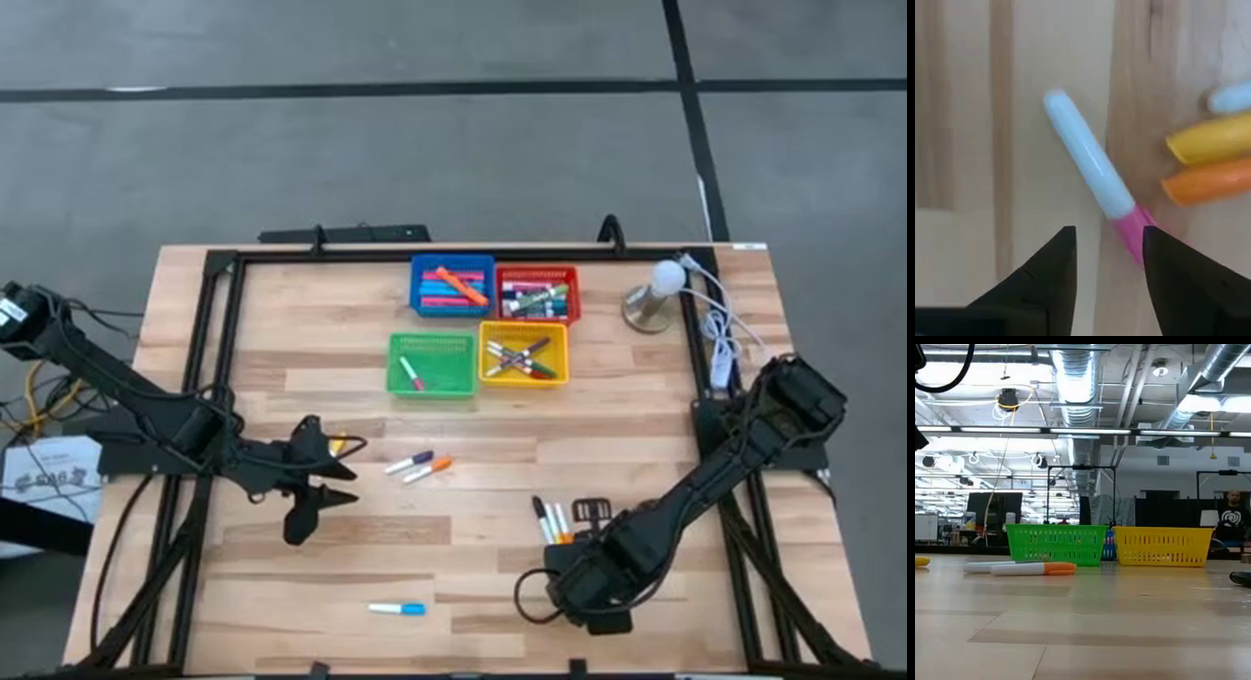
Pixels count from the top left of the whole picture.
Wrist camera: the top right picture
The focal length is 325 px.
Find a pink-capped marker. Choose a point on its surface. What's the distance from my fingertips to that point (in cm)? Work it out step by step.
Where the fingertips would meet: at (1109, 236), depth ≈ 10.9 cm
Pink-capped marker: at (1093, 174), depth ≈ 12.1 cm
Forward = object depth - fingertip depth = 12.1 - 10.9 = 1.2 cm
Right of the fingertips ≈ -0.5 cm
Down from the fingertips ≈ -2.1 cm
Total distance = √(forward² + right² + down²) = √(1.2² + (-0.5)² + (-2.1)²) = 2.5 cm
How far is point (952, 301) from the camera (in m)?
0.149
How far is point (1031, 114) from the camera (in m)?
0.125
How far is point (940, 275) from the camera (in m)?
0.146
